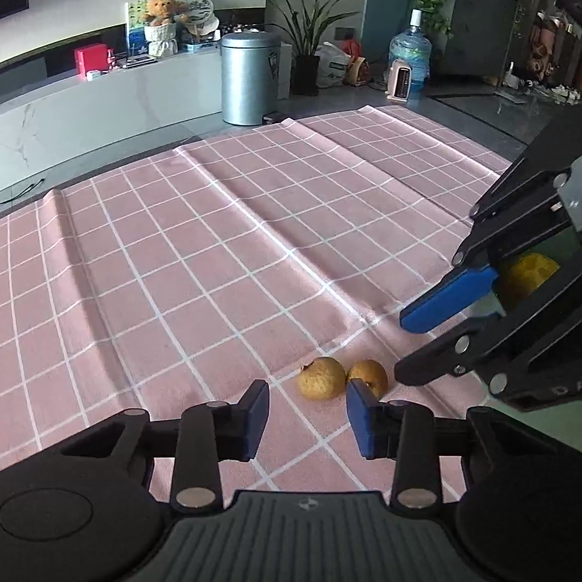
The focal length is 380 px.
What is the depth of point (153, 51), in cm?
128.1
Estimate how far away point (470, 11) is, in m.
1.985
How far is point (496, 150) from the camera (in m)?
1.621
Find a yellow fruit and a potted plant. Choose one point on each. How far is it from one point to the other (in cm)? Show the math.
Yellow fruit: at (321, 379), depth: about 20.7 cm
Potted plant: at (304, 26), depth: about 159.3 cm
Offset across the image: about 146.6 cm
Depth offset = 159.3 - 20.7 = 138.6 cm
Distance = sqrt(offset across the image^2 + depth offset^2) = sqrt(146.6^2 + 138.6^2) = 201.7 cm
